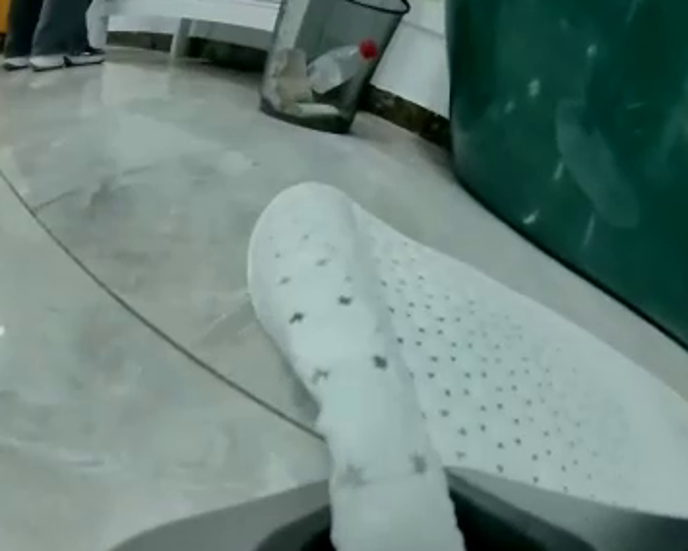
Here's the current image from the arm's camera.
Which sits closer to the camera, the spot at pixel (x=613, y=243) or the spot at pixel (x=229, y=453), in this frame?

the spot at pixel (x=229, y=453)

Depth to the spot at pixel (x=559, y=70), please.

289 mm

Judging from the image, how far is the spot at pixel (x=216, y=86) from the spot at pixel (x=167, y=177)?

588 mm

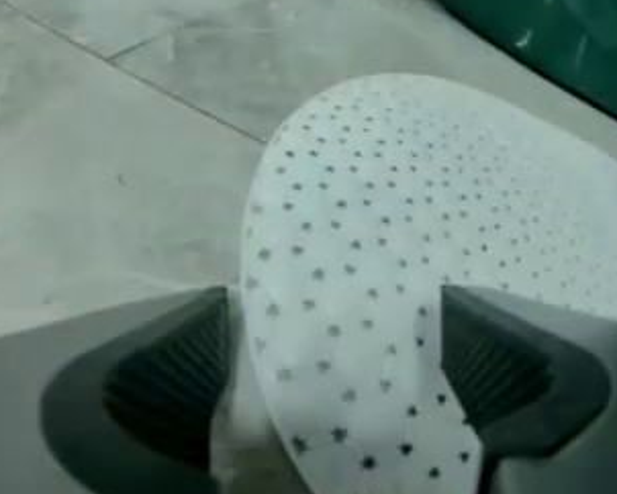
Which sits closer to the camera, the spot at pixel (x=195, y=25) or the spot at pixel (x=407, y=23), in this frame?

the spot at pixel (x=195, y=25)

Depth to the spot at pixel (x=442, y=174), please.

129 mm

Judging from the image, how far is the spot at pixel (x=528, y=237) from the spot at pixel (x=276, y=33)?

250 mm

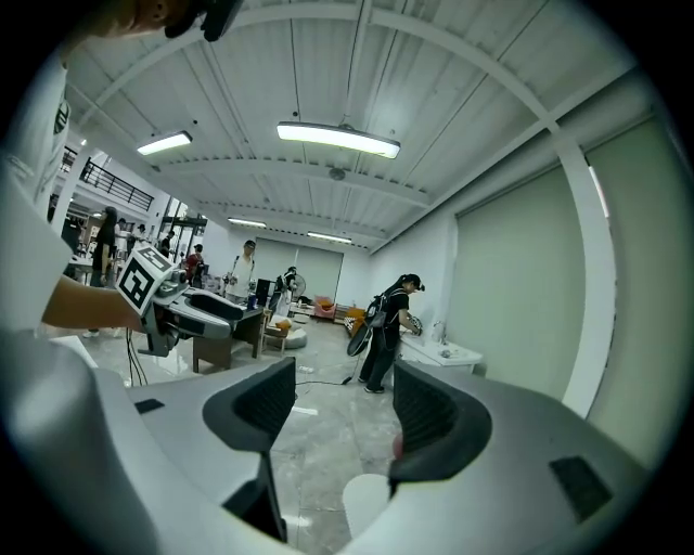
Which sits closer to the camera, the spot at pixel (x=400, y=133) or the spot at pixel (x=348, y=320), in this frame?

the spot at pixel (x=400, y=133)

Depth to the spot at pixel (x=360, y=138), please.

1213 mm

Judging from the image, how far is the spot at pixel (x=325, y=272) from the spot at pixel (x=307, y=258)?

708 mm

